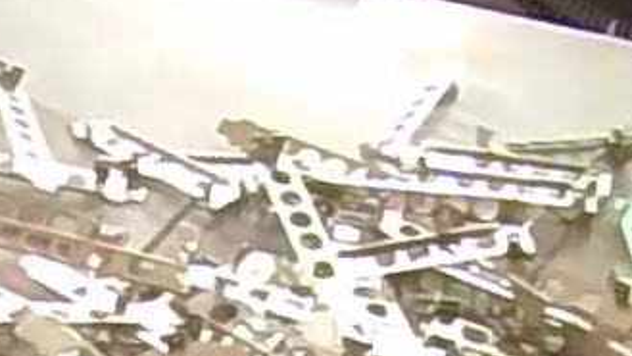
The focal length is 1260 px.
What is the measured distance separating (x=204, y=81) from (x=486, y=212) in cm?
18.9

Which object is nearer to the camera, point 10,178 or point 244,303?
point 244,303

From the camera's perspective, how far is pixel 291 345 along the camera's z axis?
20.34 inches

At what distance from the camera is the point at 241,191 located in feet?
2.04

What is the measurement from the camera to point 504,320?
556 mm

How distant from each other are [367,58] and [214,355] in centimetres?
34.8

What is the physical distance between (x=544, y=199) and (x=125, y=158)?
0.707 ft

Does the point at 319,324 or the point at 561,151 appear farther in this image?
the point at 561,151

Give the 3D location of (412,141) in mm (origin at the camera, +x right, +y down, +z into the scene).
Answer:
(52, -20, 692)

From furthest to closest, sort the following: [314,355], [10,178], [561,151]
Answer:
[561,151], [10,178], [314,355]

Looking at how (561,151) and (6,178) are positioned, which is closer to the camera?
(6,178)

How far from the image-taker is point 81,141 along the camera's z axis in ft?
2.17

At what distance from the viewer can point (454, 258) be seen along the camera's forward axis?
581mm

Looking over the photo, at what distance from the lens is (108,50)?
74.8 cm

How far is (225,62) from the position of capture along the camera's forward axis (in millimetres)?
744

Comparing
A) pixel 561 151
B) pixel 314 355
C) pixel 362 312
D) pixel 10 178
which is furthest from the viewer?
pixel 561 151

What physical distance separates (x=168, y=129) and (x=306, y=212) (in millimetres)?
126

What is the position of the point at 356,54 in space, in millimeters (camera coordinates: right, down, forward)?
(24, -73, 767)

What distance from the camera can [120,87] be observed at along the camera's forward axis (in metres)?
0.72

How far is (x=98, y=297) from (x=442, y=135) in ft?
0.82

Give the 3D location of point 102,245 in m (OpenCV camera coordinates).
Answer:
(-0.100, 0.031, 0.584)

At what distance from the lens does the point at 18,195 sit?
0.61 m

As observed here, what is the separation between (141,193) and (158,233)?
0.04 metres
